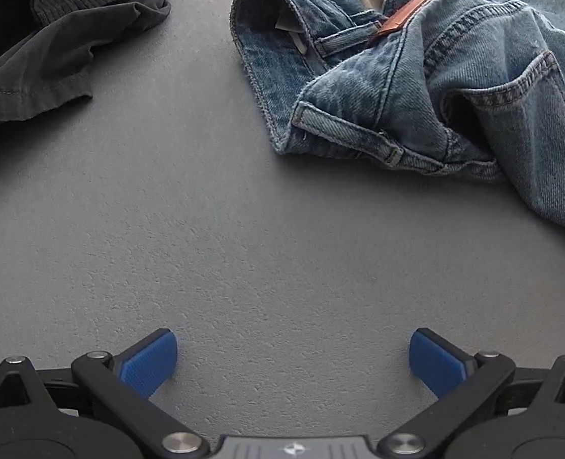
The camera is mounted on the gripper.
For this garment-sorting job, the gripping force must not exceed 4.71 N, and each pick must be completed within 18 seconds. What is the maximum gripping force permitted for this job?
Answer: The maximum permitted gripping force is 4.71 N.
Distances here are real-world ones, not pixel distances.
how far between the spot at pixel (45, 11) and the spot at pixel (309, 141)
Answer: ~0.222 m.
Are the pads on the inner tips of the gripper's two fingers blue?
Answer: Yes, the pads on both fingertips are blue.
So how far is the jeans at (471, 89) from the grey table at (193, 205)?
Answer: ~0.153 m.
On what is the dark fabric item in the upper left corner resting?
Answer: The dark fabric item is resting on a grey surface.
How far away does the grey table at (193, 205) sit from the point where this was shot?
Answer: ~0.187 m.
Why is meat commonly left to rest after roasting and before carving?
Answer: Resting the meat helps it retain its juices when it is carved.
Quick one: depth of the spot at pixel (424, 146)?
Answer: ~0.173 m.
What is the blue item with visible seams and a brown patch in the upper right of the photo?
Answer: It is a pair of denim jeans.
